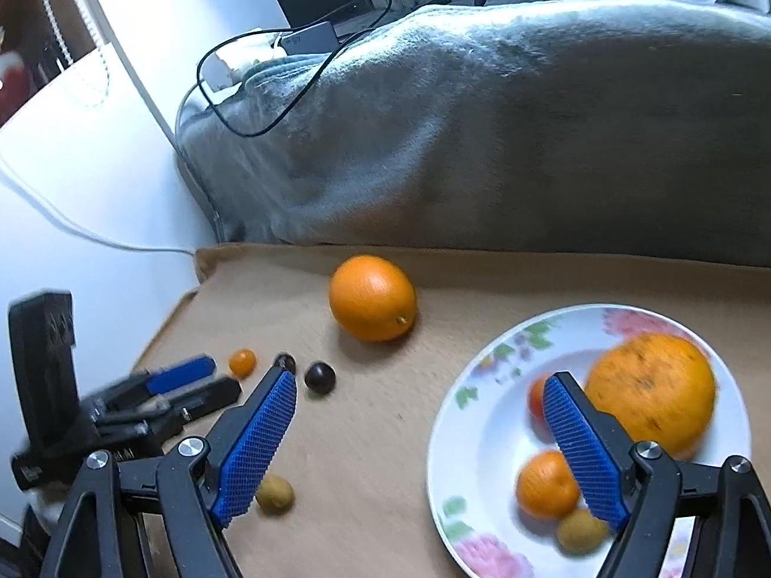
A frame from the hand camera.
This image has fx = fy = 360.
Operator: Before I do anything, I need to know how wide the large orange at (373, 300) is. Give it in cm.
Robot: About 6.7 centimeters, judging by the image.
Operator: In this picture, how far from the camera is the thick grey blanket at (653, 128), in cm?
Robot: 16.1 centimeters.
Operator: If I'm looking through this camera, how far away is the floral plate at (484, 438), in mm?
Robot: Around 193 millimeters.
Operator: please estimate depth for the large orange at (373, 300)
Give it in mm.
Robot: It's about 257 millimeters away.
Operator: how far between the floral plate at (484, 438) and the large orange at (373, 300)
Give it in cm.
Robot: Estimated: 12.2 centimeters.
